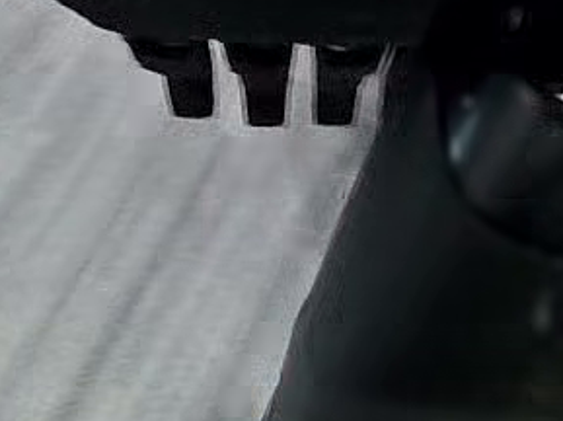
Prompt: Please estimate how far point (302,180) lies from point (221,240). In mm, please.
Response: 117 millimeters

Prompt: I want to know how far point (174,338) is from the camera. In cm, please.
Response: 64.2 centimeters

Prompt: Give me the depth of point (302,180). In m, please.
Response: 0.684 meters

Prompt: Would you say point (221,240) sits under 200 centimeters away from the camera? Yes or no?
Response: Yes

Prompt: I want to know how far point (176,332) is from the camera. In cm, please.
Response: 64.4 centimeters

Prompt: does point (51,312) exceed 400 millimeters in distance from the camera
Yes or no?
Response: Yes

